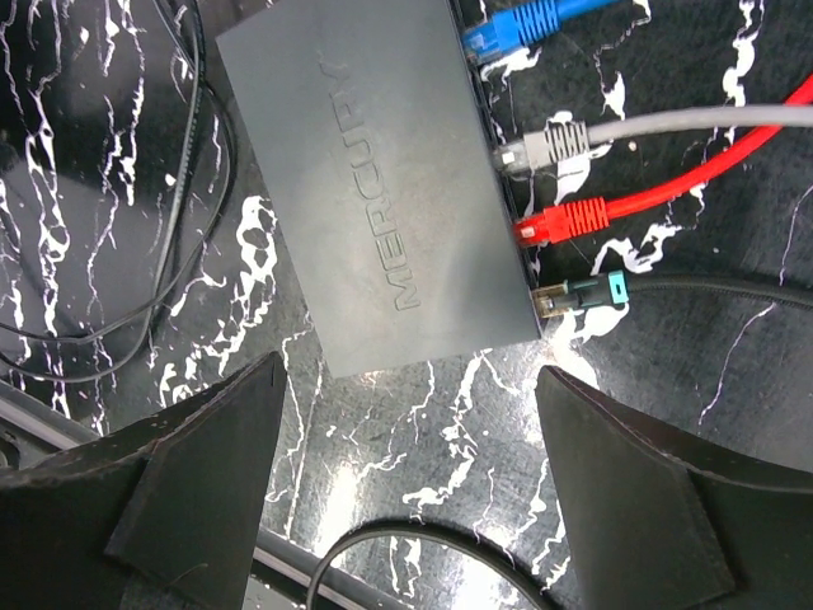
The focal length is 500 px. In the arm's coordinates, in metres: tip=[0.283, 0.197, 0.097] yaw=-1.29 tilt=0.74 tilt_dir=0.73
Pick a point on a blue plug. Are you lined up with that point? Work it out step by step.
Blue plug: at (515, 32)
Where the gripper would land if lowered vertically: (462, 328)
Offset right in the picture ≈ 0.017 m
Offset up in the picture ≈ 0.111 m
Picture right, in the arm's axes = (cos(yaw), sin(yaw)) = (cos(-1.29), sin(-1.29)) = (0.277, -0.961)
Picture up, in the arm's axes = (-sin(yaw), cos(yaw)) = (0.961, 0.277)
Move = offset right * picture right + offset up * picture up = 0.017 * (0.277, -0.961) + 0.111 * (0.961, 0.277) = (0.111, 0.014) m
Goal = tip + move = (0.283, 0.197) + (0.111, 0.014) = (0.394, 0.211) m
Length of the move = sqrt(0.111^2 + 0.014^2) = 0.112 m
Lined up (within 0.02 m)? 0.112 >= 0.02, so no
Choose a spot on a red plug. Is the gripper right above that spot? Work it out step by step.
Red plug: at (572, 219)
Where the gripper would land if lowered vertically: (462, 328)
Offset right in the picture ≈ 0.040 m
Offset up in the picture ≈ 0.044 m
Picture right, in the arm's axes = (cos(yaw), sin(yaw)) = (cos(-1.29), sin(-1.29)) = (0.277, -0.961)
Picture up, in the arm's axes = (-sin(yaw), cos(yaw)) = (0.961, 0.277)
Move = offset right * picture right + offset up * picture up = 0.040 * (0.277, -0.961) + 0.044 * (0.961, 0.277) = (0.053, -0.026) m
Goal = tip + move = (0.283, 0.197) + (0.053, -0.026) = (0.336, 0.171) m
Length of the move = sqrt(0.053^2 + (-0.026)^2) = 0.059 m
Lined up (within 0.02 m)? 0.059 >= 0.02, so no
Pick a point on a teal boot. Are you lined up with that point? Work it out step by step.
Teal boot: at (578, 295)
Where the gripper would land if lowered vertically: (462, 328)
Offset right in the picture ≈ 0.044 m
Offset up in the picture ≈ 0.015 m
Picture right, in the arm's axes = (cos(yaw), sin(yaw)) = (cos(-1.29), sin(-1.29)) = (0.277, -0.961)
Picture up, in the arm's axes = (-sin(yaw), cos(yaw)) = (0.961, 0.277)
Move = offset right * picture right + offset up * picture up = 0.044 * (0.277, -0.961) + 0.015 * (0.961, 0.277) = (0.027, -0.038) m
Goal = tip + move = (0.283, 0.197) + (0.027, -0.038) = (0.310, 0.159) m
Length of the move = sqrt(0.027^2 + (-0.038)^2) = 0.047 m
Lined up (within 0.02 m)? 0.047 >= 0.02, so no
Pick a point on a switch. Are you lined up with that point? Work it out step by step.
Switch: at (381, 191)
Where the gripper would land if lowered vertically: (462, 328)
Offset right in the picture ≈ -0.034 m
Offset up in the picture ≈ 0.056 m
Picture right, in the arm's axes = (cos(yaw), sin(yaw)) = (cos(-1.29), sin(-1.29)) = (0.277, -0.961)
Picture up, in the arm's axes = (-sin(yaw), cos(yaw)) = (0.961, 0.277)
Move = offset right * picture right + offset up * picture up = -0.034 * (0.277, -0.961) + 0.056 * (0.961, 0.277) = (0.044, 0.048) m
Goal = tip + move = (0.283, 0.197) + (0.044, 0.048) = (0.327, 0.245) m
Length of the move = sqrt(0.044^2 + 0.048^2) = 0.065 m
Lined up (within 0.02 m)? 0.065 >= 0.02, so no
